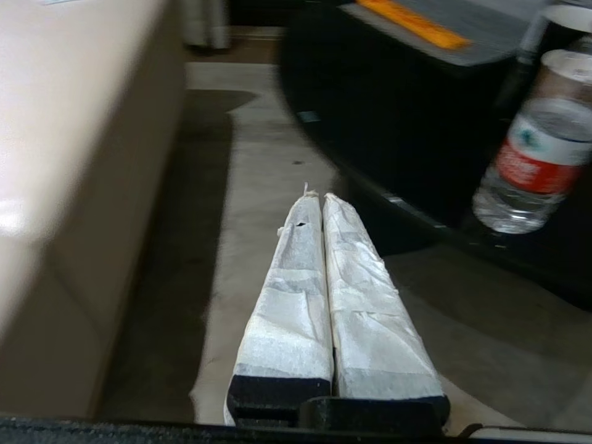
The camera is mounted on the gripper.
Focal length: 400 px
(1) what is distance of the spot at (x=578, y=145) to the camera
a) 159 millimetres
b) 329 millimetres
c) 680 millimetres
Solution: b) 329 millimetres
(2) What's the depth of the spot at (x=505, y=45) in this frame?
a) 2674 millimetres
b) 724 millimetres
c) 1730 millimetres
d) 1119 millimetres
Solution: b) 724 millimetres
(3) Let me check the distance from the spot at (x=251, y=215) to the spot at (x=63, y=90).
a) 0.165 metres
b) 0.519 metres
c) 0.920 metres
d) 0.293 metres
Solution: b) 0.519 metres
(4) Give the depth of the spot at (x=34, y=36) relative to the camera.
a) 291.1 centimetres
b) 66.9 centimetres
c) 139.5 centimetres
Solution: b) 66.9 centimetres
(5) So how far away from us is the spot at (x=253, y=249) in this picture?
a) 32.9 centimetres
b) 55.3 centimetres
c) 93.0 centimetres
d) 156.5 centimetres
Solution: c) 93.0 centimetres
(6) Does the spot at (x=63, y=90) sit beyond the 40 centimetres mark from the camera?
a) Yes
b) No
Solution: a) Yes
